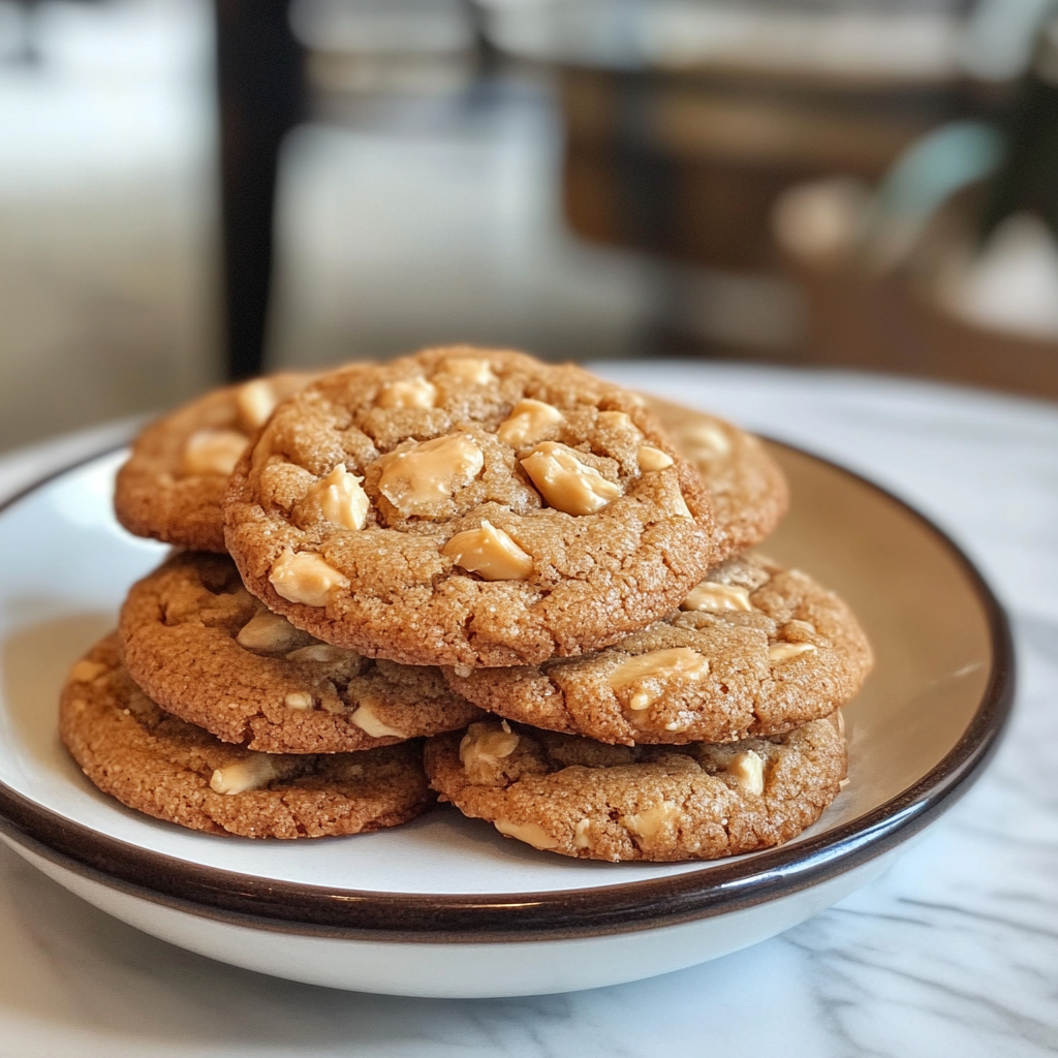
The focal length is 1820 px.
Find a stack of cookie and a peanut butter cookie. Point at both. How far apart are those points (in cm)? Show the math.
Stack of cookie: at (468, 620), depth ≈ 30.1 cm
Peanut butter cookie: at (467, 511), depth ≈ 32.3 cm
Gap in the image plane ≈ 1.8 cm
Depth gap = 32.3 - 30.1 = 2.2 cm
Total distance = √(gap in the image plane² + depth gap²) = √(1.8² + 2.2²) = 2.8 cm
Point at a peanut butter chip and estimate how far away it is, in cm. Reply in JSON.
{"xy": [430, 473], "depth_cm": 32.6}
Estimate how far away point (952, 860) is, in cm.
35.5
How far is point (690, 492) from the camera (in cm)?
33.0
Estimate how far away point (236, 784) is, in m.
0.314
